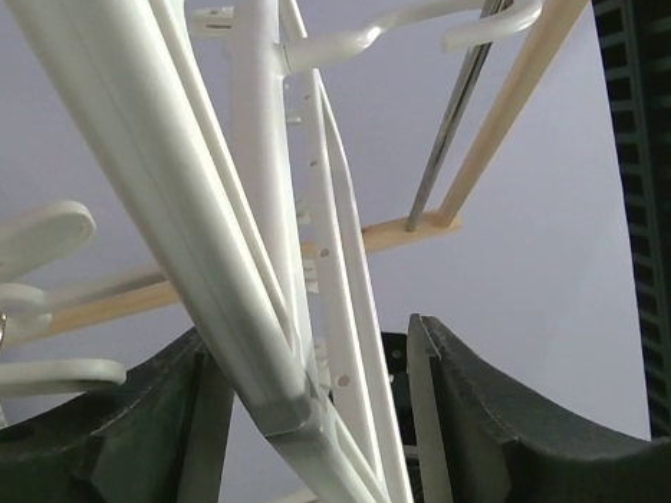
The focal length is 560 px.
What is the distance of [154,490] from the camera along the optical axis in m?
0.083

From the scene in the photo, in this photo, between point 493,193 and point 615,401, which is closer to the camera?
point 493,193

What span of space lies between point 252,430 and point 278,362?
81.0 cm

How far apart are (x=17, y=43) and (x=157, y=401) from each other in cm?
82.3

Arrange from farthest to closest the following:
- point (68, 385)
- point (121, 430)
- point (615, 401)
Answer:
point (615, 401) → point (68, 385) → point (121, 430)

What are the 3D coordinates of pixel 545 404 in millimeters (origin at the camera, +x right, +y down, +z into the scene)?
(32, 24, 86)

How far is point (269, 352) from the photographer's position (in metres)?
0.098

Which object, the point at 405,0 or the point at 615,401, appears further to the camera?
the point at 615,401

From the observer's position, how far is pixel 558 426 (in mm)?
74

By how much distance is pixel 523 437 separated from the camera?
67mm

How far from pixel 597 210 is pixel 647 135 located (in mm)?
1985

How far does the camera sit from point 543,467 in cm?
4.7

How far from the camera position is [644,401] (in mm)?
903

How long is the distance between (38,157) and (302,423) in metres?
0.790

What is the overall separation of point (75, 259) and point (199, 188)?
0.799 m

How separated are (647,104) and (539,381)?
2080 mm

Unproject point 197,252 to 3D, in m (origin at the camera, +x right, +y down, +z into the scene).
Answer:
(-0.020, 0.000, 0.082)

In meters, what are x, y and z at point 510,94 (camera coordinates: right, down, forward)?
(0.094, -0.084, 0.298)

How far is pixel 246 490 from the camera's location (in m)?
0.879

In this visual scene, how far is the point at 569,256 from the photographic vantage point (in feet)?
2.778

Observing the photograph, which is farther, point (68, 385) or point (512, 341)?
point (512, 341)

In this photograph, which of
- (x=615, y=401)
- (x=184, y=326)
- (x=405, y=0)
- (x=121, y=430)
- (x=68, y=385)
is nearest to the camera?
(x=121, y=430)

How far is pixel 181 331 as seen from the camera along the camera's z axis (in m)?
0.826
